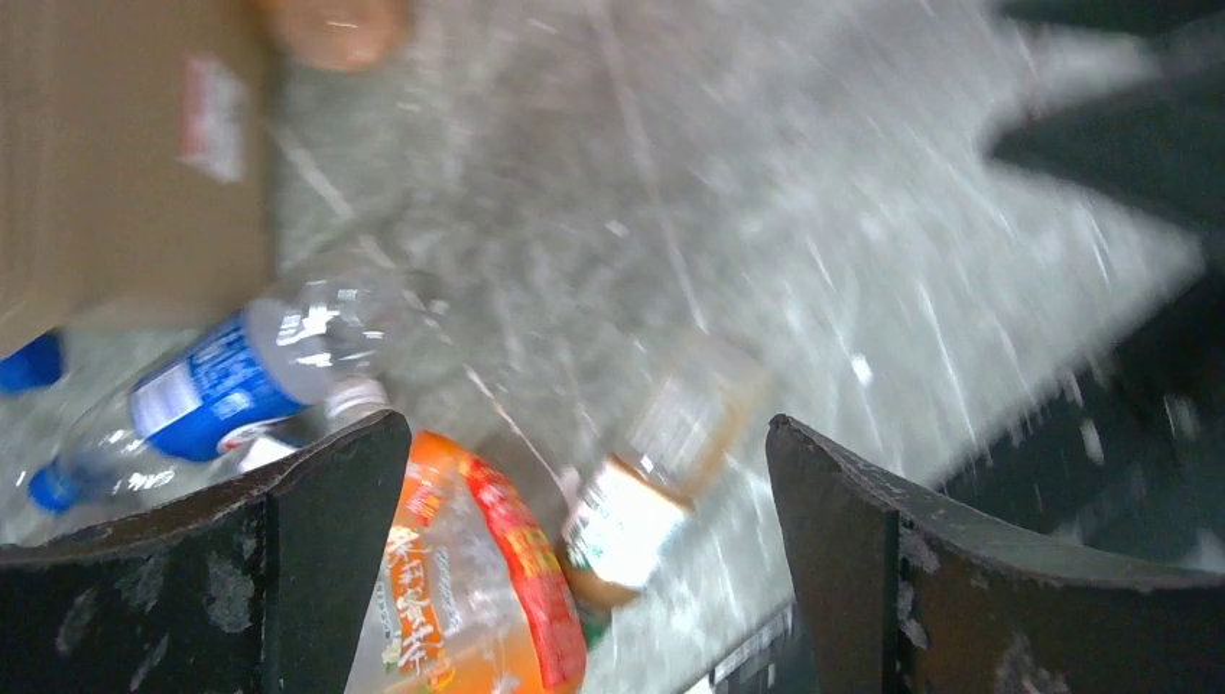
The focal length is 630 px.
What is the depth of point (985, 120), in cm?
35.7
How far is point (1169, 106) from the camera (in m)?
0.136
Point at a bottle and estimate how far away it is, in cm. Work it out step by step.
Pixel: (649, 483)
Endpoints: (605, 459), (689, 515)
Size in the image = √((689 - 605)² + (515 - 459)²) = 101 px
Real size ≈ 5.0 cm
Depth = focal length · real size / size in the image = 630 · 5.0 / 101 = 31.2 cm
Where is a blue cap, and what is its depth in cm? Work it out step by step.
Pixel: (52, 490)
Endpoints: (39, 471), (66, 509)
Size in the image = √((66 - 39)² + (509 - 471)²) = 47 px
Real size ≈ 2.5 cm
Depth = focal length · real size / size in the image = 630 · 2.5 / 47 = 33.5 cm
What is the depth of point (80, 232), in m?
0.225
